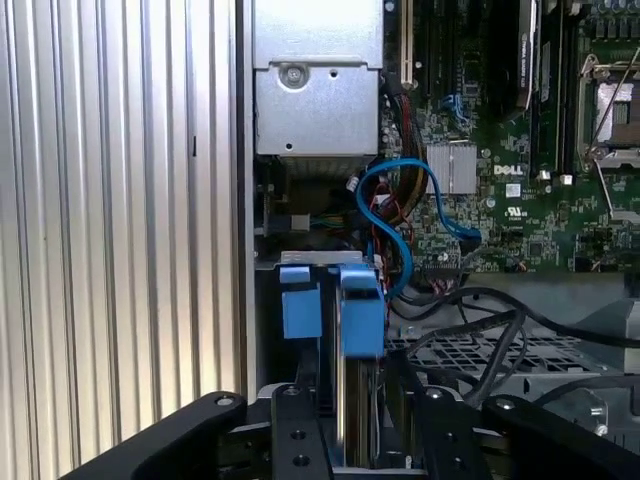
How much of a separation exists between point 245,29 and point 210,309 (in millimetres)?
251

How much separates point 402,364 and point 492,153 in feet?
0.921

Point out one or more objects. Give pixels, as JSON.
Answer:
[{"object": "loose blue wire", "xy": [401, 247]}, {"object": "disk", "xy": [360, 311]}]

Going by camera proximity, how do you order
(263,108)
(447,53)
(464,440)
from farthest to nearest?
1. (447,53)
2. (263,108)
3. (464,440)

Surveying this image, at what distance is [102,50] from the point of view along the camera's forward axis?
1.158 ft

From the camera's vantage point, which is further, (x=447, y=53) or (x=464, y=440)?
(x=447, y=53)

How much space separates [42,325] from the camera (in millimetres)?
364

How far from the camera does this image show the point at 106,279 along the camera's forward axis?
1.196ft

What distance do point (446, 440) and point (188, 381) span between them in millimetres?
334

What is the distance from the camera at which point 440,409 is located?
0.328 ft

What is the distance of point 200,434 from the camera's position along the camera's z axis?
0.091 m

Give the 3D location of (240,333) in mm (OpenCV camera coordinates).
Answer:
(-74, 82, 371)

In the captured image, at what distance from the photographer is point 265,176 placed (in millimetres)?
227

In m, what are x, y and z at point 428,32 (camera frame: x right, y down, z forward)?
(0.094, -0.183, 0.338)

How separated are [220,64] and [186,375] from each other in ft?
0.952

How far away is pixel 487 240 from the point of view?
357mm

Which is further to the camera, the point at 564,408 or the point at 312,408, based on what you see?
the point at 564,408

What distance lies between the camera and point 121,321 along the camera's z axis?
366 millimetres
